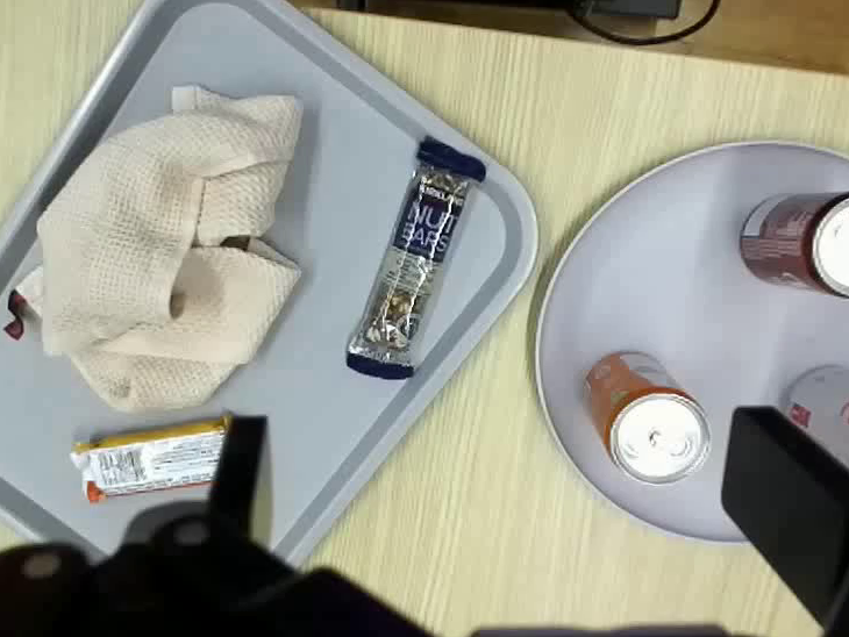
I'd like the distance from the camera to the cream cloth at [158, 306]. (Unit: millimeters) approximately 532mm
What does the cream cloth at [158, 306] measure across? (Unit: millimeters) approximately 148mm
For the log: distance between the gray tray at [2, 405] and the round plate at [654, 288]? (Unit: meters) approximately 0.464m
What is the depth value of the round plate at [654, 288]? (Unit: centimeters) approximately 55.6cm
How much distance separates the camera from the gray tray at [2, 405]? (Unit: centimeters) approximately 62.1cm
